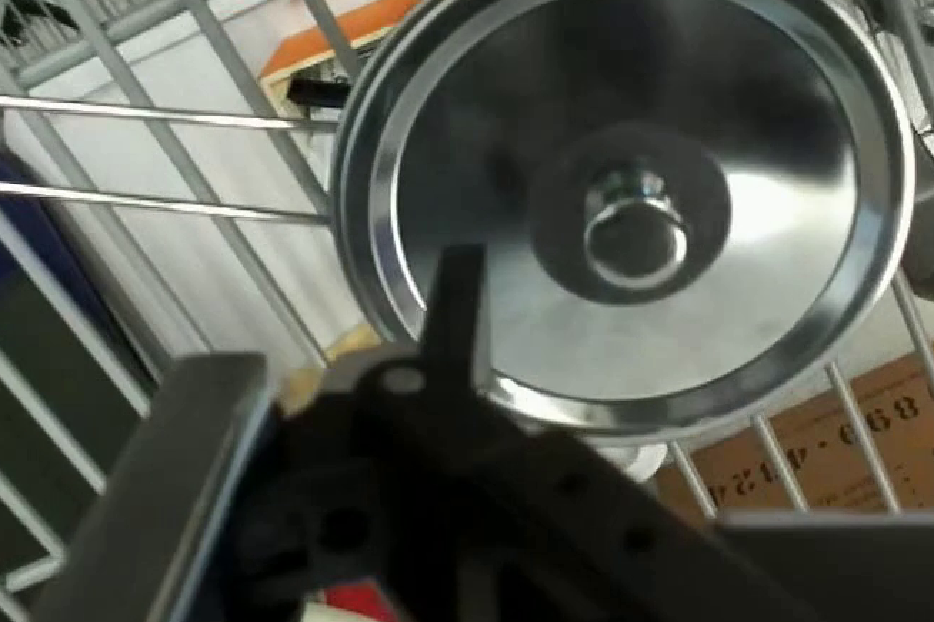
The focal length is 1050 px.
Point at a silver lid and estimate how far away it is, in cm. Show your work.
Location: (624, 120)
Edge pixels: (392, 39), (862, 310)
Apparent size = √((862 - 392)² + (310 - 39)²) = 543 px
Actual size ≈ 9.3 cm
Depth = focal length × actual size / apparent size = 1050 × 9.3 / 543 = 18.0 cm
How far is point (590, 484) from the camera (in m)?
0.10
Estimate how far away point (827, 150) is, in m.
0.17
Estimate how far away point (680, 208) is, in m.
0.18
